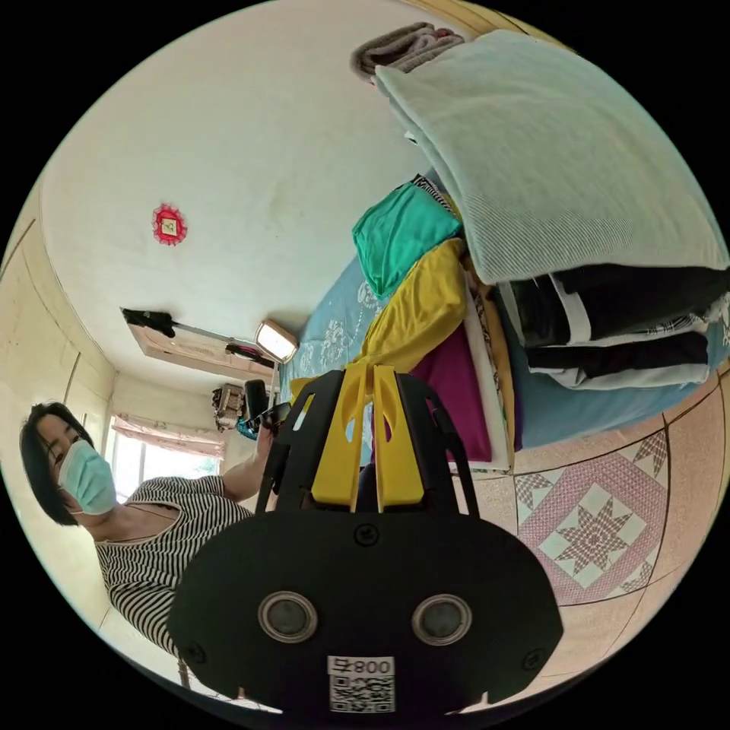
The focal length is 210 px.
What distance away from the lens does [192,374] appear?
2.546 meters

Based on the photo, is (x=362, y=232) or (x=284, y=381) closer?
(x=362, y=232)

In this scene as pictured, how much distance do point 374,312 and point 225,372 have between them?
267.4 cm

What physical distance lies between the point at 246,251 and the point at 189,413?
334.5cm

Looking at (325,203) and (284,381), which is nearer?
(325,203)

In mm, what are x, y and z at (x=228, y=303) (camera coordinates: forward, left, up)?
(1408, 1089, 547)

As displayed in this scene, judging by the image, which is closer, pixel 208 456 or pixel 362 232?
pixel 362 232

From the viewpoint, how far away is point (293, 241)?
1036 mm

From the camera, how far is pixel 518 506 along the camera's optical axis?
688 millimetres

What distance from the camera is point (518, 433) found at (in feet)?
0.946

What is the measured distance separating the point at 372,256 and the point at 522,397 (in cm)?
59.6

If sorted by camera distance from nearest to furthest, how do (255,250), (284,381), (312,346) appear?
(255,250), (312,346), (284,381)

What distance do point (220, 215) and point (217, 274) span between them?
46.5 cm

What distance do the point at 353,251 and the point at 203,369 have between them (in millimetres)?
2604

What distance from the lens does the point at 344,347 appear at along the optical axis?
3.323ft

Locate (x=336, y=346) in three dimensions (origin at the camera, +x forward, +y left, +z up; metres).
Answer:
(1.086, 0.161, 0.138)

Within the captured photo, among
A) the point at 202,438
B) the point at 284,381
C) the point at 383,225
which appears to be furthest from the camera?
the point at 202,438

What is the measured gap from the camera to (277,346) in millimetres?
1802

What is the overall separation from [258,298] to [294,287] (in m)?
0.320

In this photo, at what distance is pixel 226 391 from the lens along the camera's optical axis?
2748 mm

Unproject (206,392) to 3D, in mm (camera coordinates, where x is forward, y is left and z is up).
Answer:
(3141, 2866, -349)

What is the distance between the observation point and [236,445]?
10.662 ft

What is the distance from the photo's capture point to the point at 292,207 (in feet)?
2.788
